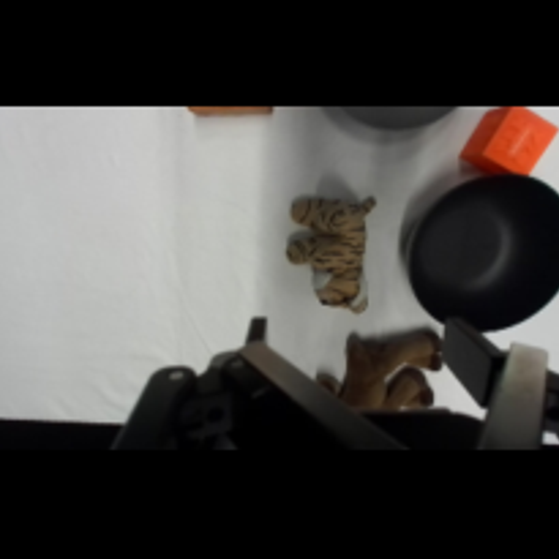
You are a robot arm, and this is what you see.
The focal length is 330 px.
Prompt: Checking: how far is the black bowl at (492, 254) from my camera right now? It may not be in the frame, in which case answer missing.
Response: Approx. 0.417 meters

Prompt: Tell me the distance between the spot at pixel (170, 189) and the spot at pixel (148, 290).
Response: Approx. 0.140 meters

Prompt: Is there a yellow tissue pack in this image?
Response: No

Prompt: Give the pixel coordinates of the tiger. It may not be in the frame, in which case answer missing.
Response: (331, 249)

